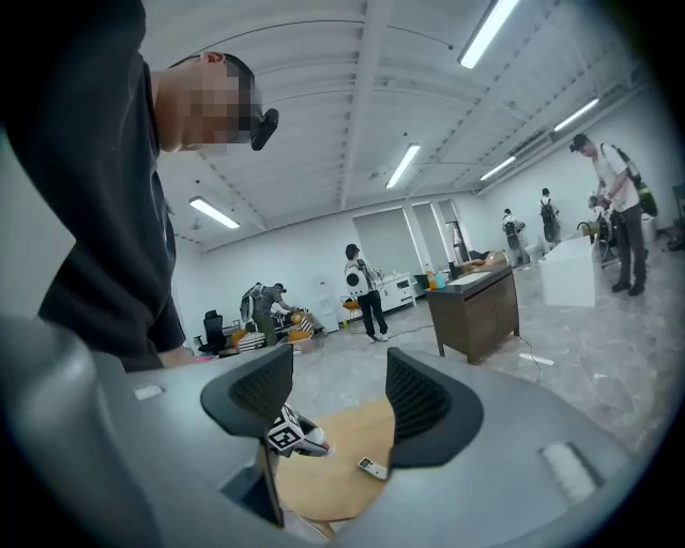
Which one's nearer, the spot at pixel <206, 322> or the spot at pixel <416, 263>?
the spot at pixel <206, 322>
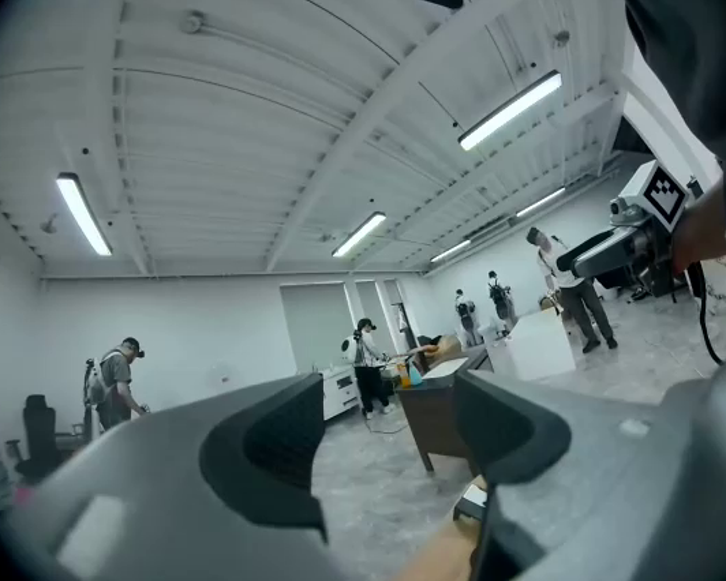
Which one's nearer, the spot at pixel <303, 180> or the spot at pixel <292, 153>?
the spot at pixel <292, 153>
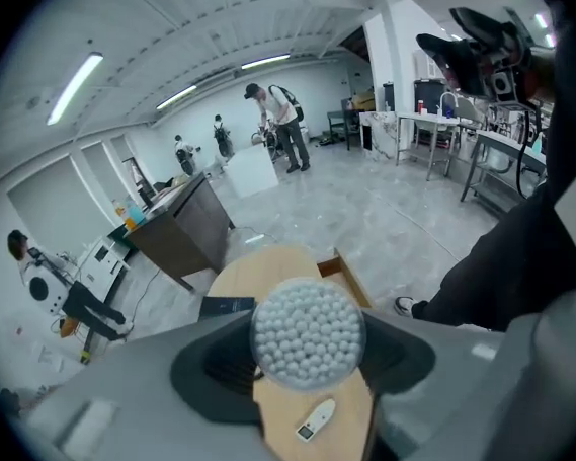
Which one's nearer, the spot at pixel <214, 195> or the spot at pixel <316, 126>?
the spot at pixel <214, 195>
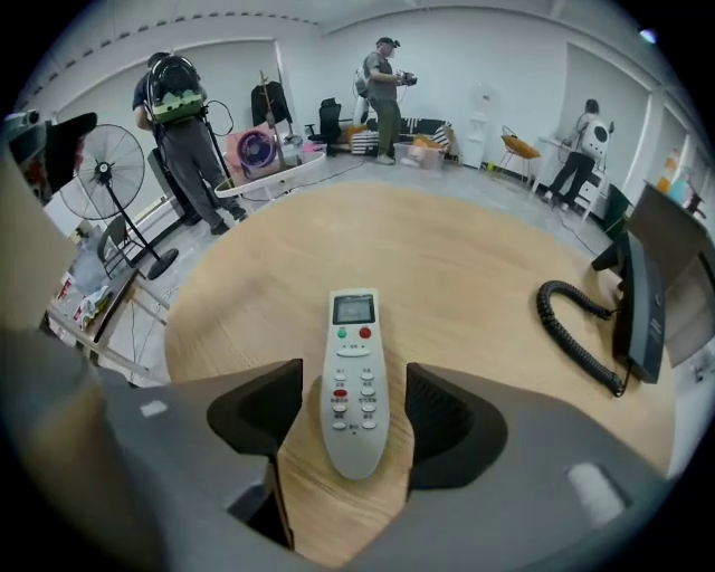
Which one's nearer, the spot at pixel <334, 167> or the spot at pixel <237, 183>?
the spot at pixel <237, 183>
